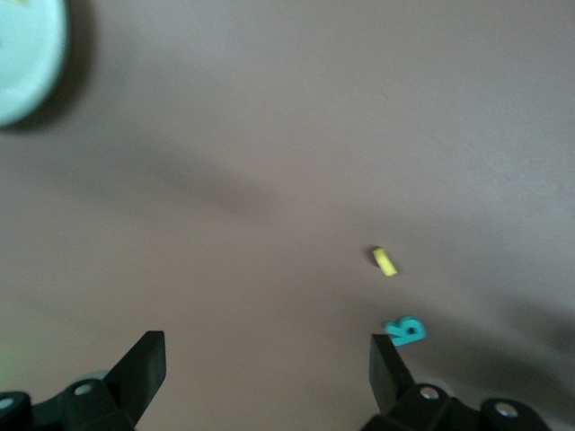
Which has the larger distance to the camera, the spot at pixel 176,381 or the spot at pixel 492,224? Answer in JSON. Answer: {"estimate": "spot at pixel 176,381"}
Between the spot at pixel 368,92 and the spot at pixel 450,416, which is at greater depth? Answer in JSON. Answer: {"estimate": "spot at pixel 368,92"}
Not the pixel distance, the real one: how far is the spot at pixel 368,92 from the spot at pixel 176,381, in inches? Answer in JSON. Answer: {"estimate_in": 14.8}
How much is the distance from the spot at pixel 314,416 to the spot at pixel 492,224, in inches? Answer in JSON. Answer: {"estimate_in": 11.3}
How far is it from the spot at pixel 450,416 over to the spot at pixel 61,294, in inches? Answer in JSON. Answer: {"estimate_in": 16.5}
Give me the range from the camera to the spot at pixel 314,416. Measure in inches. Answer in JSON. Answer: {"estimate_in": 15.8}
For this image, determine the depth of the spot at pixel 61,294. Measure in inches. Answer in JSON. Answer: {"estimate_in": 15.2}
